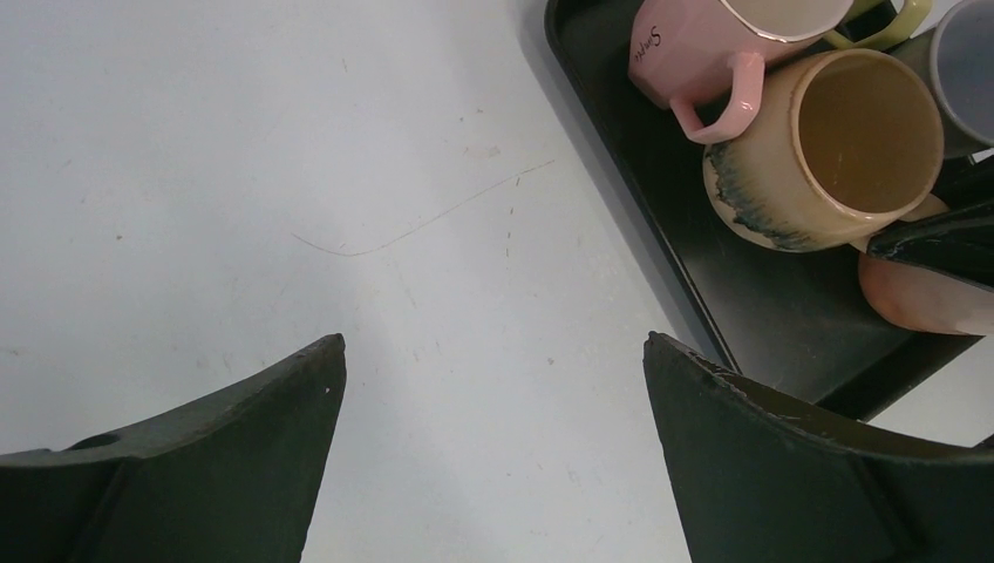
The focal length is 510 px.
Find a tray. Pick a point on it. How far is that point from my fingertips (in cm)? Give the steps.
Where the fingertips would meet: at (495, 347), depth ~ 14.9 cm
Tray: at (657, 164), depth ~ 33.6 cm
Forward = object depth - fingertip depth = 33.6 - 14.9 = 18.7 cm
Right of the fingertips ~ 10.6 cm
Down from the fingertips ~ -9.7 cm
Straight-line distance = sqrt(forward**2 + right**2 + down**2) = sqrt(18.7**2 + 10.6**2 + (-9.7)**2) = 23.6 cm
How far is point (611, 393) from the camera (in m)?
0.320
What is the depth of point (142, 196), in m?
0.283
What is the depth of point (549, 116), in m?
0.327
